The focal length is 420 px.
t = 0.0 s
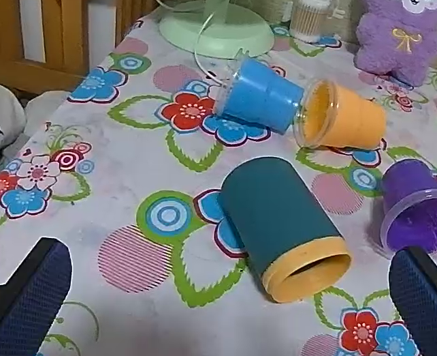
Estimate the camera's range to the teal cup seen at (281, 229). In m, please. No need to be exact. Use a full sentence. Along the camera's viewing axis, the teal cup seen at (281, 229) is 0.29 m out.
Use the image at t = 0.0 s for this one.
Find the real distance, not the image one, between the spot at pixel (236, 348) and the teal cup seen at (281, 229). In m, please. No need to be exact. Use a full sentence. The spot at pixel (236, 348) and the teal cup seen at (281, 229) are 0.09 m apart.
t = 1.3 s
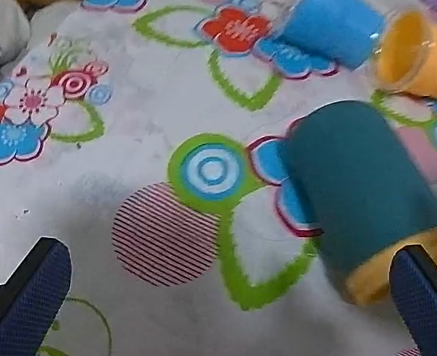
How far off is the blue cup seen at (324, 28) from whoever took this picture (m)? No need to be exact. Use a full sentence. The z-distance from the camera to the blue cup seen at (324, 28) is 0.31 m.
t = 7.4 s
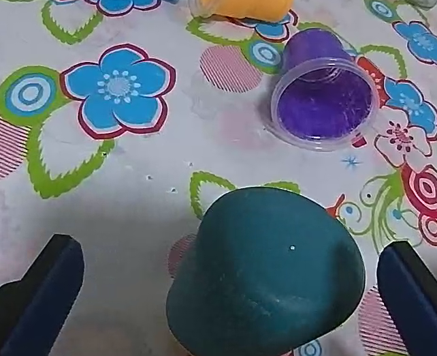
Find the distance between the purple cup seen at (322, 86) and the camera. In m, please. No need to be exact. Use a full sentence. The distance from the camera to the purple cup seen at (322, 86) is 0.33 m.
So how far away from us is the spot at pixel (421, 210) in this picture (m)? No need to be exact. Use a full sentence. The z-distance from the camera to the spot at pixel (421, 210) is 0.31 m.
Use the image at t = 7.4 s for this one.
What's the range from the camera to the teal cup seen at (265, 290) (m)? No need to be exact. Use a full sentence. From the lens, the teal cup seen at (265, 290) is about 0.13 m away.
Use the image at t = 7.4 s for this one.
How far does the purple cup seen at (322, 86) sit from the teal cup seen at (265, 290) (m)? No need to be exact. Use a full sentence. As the crow flies, the teal cup seen at (265, 290) to the purple cup seen at (322, 86) is 0.24 m.
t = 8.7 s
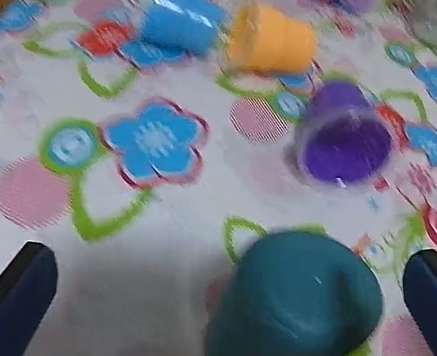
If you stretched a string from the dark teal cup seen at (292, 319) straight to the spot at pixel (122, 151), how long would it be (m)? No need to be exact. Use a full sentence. From the dark teal cup seen at (292, 319) to the spot at pixel (122, 151) it is 0.21 m.
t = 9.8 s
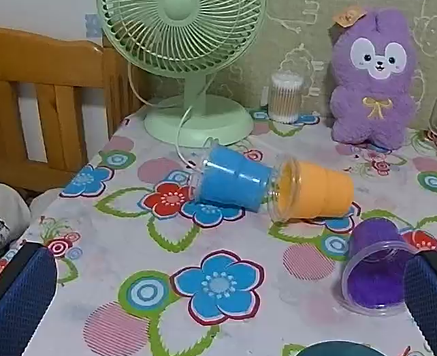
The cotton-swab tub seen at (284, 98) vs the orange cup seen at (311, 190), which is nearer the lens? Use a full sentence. Between the cotton-swab tub seen at (284, 98) and the orange cup seen at (311, 190), the one closer to the camera is the orange cup.
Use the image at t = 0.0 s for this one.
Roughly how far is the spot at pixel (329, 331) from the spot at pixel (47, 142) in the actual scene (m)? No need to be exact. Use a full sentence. Measured point to point, the spot at pixel (329, 331) and the spot at pixel (47, 142) are 0.31 m apart.
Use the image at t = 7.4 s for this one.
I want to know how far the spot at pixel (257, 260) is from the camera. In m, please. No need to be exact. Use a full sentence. Looking through the camera, the spot at pixel (257, 260) is about 0.14 m away.
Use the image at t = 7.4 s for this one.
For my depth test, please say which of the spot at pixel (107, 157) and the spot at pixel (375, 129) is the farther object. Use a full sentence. Ranking the spot at pixel (107, 157) and the spot at pixel (375, 129) by depth, the farther comes out as the spot at pixel (375, 129).
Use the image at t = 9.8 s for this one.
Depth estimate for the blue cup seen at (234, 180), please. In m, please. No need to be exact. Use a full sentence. Seen from the camera, the blue cup seen at (234, 180) lies at a depth of 0.46 m.
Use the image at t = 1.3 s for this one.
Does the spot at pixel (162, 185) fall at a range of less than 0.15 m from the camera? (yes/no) no
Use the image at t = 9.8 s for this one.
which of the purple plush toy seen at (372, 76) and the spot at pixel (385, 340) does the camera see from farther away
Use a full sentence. Of the purple plush toy seen at (372, 76) and the spot at pixel (385, 340), the one with the larger depth is the purple plush toy seen at (372, 76).
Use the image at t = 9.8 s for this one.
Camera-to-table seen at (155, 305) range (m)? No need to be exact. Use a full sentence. The table seen at (155, 305) has a depth from the camera of 0.36 m.
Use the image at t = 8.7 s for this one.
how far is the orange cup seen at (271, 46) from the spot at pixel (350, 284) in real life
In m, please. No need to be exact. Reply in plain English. Straight-line distance, the spot at pixel (350, 284) to the orange cup seen at (271, 46): 0.27 m.
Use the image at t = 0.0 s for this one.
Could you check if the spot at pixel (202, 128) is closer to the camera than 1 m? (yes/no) yes
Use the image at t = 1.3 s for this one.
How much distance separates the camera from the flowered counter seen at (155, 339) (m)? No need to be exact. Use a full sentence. Seen from the camera, the flowered counter seen at (155, 339) lies at a depth of 0.19 m.
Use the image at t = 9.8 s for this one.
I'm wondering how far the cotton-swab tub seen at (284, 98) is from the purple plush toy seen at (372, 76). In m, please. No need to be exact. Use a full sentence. The purple plush toy seen at (372, 76) and the cotton-swab tub seen at (284, 98) are 0.16 m apart.
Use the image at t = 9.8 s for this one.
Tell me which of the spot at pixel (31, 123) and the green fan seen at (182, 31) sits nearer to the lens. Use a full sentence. Of the spot at pixel (31, 123) and the green fan seen at (182, 31), the camera is closer to the green fan seen at (182, 31).
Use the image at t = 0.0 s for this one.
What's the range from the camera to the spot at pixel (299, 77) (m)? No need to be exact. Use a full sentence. Relative to the camera, the spot at pixel (299, 77) sits at a depth of 0.55 m.
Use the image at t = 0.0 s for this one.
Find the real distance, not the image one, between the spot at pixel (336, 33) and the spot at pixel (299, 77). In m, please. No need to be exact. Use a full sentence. A straight line from the spot at pixel (336, 33) to the spot at pixel (299, 77) would be 0.19 m long.
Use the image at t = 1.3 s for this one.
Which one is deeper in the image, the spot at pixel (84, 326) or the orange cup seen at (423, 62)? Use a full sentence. Comparing how far the orange cup seen at (423, 62) and the spot at pixel (84, 326) are from the camera, the farther is the orange cup seen at (423, 62).
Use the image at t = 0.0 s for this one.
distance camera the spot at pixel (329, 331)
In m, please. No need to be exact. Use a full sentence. The distance between the lens and the spot at pixel (329, 331) is 0.29 m.
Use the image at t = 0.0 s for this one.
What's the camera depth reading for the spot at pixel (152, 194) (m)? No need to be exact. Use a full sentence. The distance from the camera to the spot at pixel (152, 194) is 0.36 m.
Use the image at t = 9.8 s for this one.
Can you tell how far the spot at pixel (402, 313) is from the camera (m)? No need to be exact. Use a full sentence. Seen from the camera, the spot at pixel (402, 313) lies at a depth of 0.35 m.
